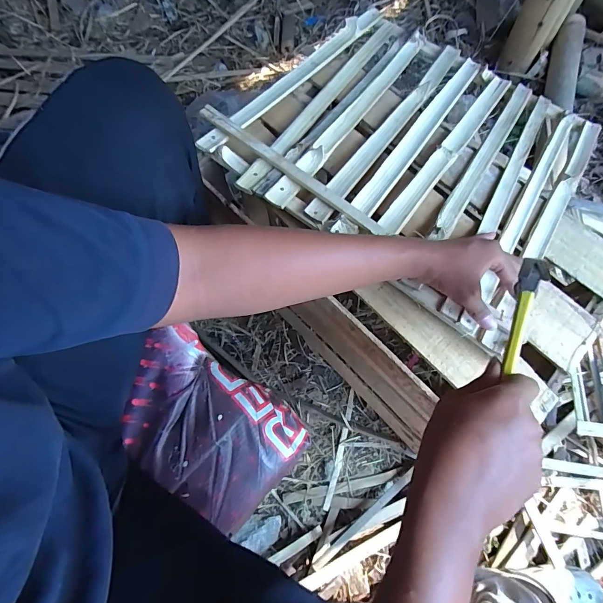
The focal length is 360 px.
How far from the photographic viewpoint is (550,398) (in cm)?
41.8

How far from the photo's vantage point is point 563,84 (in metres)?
0.87

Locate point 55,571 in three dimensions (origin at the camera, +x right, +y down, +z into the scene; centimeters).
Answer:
(-15.8, 17.6, 25.9)

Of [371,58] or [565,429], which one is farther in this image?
[565,429]

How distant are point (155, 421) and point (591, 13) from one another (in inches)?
58.57

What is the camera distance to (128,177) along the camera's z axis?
1.372ft

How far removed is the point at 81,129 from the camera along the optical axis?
14.80 inches

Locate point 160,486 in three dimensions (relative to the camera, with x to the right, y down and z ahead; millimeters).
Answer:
(-181, 243, 507)

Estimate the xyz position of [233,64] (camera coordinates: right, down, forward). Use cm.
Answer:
(-18.6, -67.0, 101.3)

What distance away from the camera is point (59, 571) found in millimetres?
261

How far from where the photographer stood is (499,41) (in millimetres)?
928

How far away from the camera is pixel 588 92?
0.90 metres

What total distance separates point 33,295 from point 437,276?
0.35 metres

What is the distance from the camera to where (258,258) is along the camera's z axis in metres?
0.34

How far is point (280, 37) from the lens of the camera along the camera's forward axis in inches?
41.11

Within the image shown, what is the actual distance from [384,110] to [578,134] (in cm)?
34.6

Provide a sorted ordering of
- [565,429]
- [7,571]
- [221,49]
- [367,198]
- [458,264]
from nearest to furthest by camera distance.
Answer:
1. [7,571]
2. [458,264]
3. [367,198]
4. [565,429]
5. [221,49]

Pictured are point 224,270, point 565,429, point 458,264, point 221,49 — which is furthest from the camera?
point 221,49

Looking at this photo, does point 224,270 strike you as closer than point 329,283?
Yes

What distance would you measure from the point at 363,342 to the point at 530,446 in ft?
0.79

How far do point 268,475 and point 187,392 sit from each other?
6.58 inches

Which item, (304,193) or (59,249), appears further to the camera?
(304,193)

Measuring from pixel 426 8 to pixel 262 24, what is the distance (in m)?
0.50
